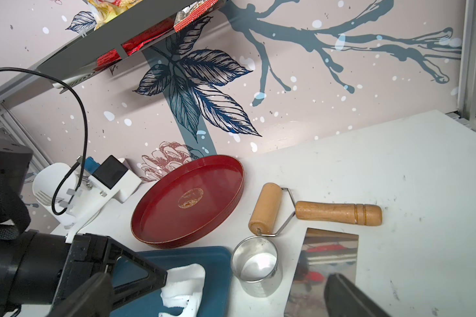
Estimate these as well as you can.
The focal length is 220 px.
The wooden rolling pin at (354, 214) lies roughly two hundred ninety-four millimetres from the fingertips.
